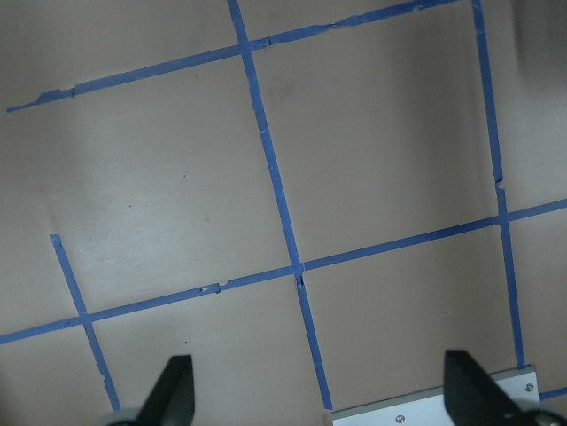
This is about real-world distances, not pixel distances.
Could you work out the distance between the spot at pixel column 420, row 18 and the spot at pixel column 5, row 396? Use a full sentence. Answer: The distance separating the spot at pixel column 420, row 18 and the spot at pixel column 5, row 396 is roughly 62.6 cm.
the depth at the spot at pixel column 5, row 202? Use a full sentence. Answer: The picture puts the spot at pixel column 5, row 202 at a depth of 43.4 cm.
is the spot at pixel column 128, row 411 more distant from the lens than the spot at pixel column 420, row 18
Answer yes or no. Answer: Yes.
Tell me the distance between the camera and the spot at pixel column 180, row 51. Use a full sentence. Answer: From the viewpoint of this photo, the spot at pixel column 180, row 51 is 41.1 cm away.
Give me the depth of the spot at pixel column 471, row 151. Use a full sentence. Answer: The z-distance from the camera to the spot at pixel column 471, row 151 is 44.5 cm.
